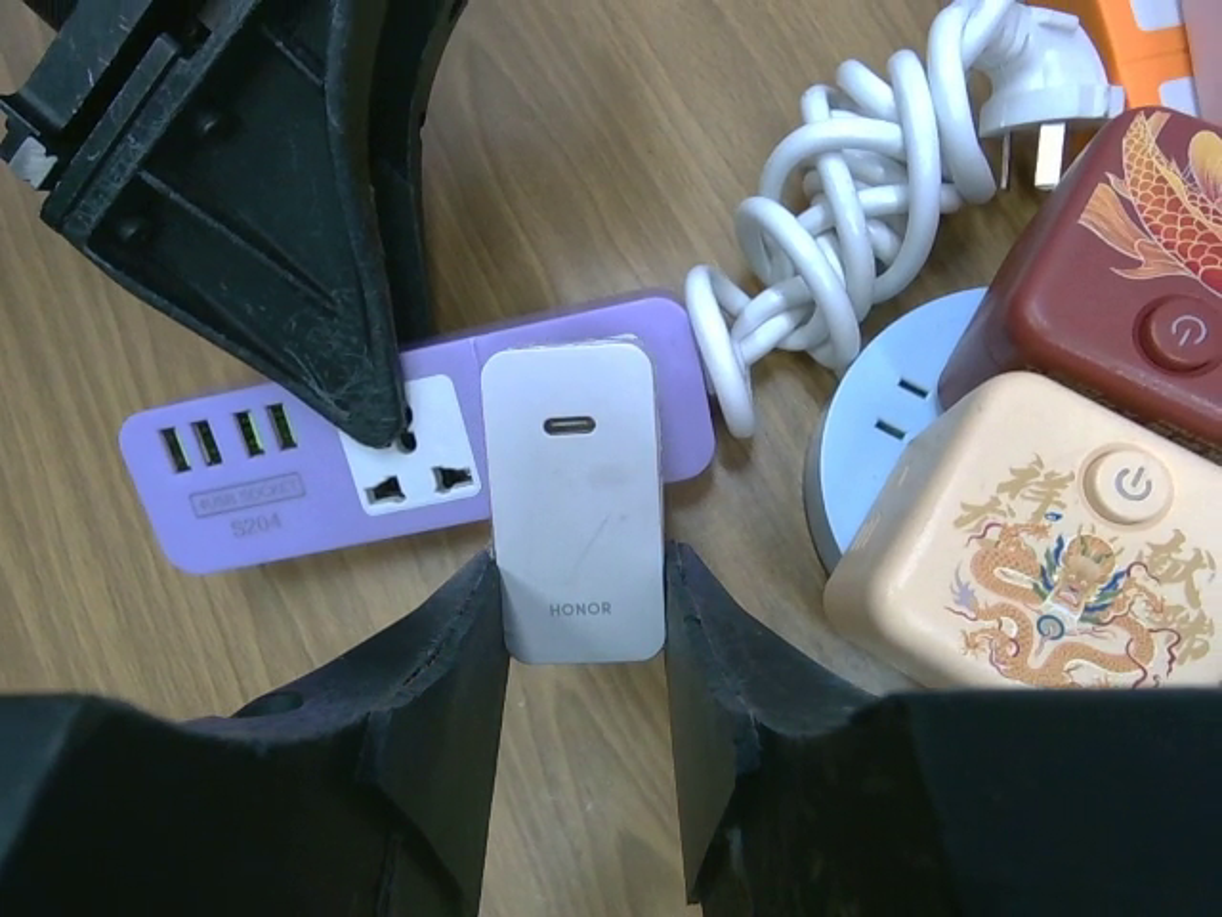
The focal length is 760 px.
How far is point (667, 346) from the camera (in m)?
0.196
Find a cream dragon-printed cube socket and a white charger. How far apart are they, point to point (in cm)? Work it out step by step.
Cream dragon-printed cube socket: pixel (1037, 549), depth ≈ 12.4 cm
White charger: pixel (569, 411), depth ≈ 13.0 cm
Offset in the image plane ≈ 8.1 cm
Depth offset = 13.0 - 12.4 = 0.6 cm
Straight-line distance = sqrt(offset in the image plane^2 + depth offset^2) = sqrt(8.1^2 + 0.6^2) = 8.1 cm
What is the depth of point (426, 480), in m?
0.203
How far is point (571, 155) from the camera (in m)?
0.252
